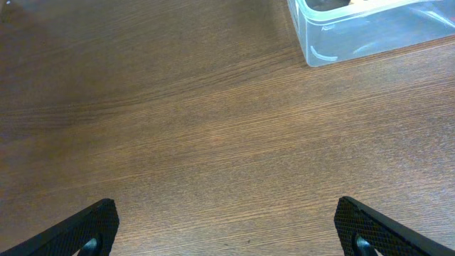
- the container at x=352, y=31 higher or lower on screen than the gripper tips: Higher.
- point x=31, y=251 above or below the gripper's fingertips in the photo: Below.
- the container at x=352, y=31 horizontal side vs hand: Right.
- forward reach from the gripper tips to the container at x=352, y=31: 7.0 in.
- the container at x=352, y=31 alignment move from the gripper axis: Right 4.9 in, then up 2.3 in.
